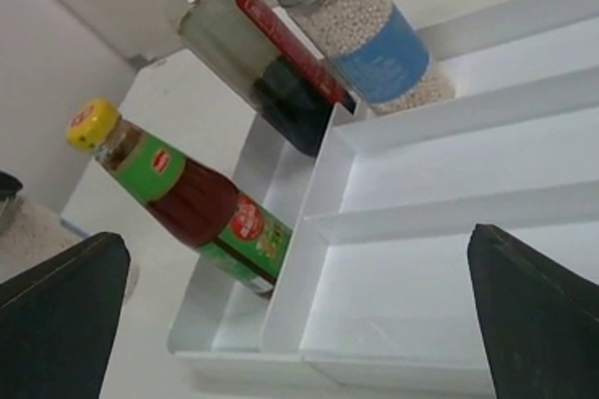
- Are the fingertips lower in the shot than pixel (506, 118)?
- Yes.
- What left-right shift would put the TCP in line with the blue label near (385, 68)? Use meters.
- About 0.051 m right.
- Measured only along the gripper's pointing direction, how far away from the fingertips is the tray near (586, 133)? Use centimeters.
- Looks like 17.5 cm.
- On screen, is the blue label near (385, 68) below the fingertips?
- No.
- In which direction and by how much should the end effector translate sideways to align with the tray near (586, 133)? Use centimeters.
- Should be 16.7 cm right.
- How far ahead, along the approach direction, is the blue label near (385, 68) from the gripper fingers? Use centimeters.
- Still 23.9 cm.
